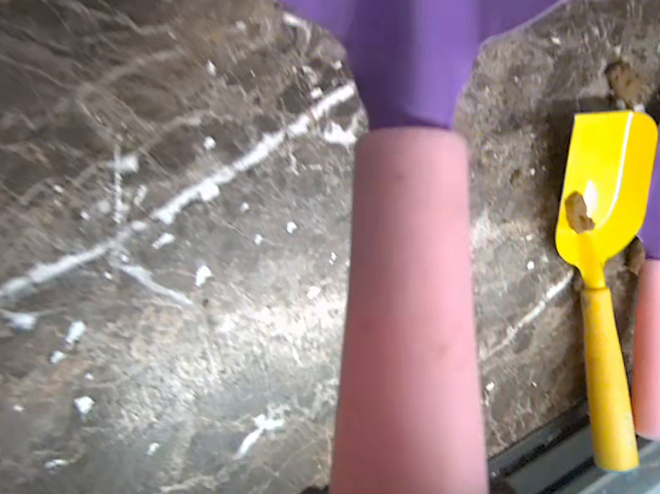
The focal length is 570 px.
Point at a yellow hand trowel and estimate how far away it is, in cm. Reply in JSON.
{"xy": [615, 138], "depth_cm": 34.4}
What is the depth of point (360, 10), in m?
0.091
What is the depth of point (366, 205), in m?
0.082
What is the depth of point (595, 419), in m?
0.350
